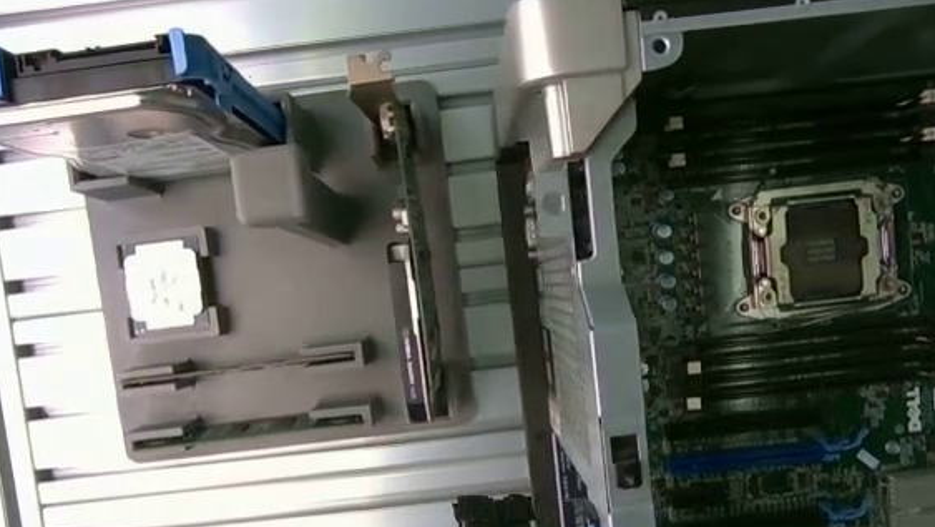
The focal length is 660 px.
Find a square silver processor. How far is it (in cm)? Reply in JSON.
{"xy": [821, 251], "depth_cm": 37.6}
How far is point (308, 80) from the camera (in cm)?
39.2
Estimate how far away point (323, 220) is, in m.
0.32
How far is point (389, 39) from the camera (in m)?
0.39
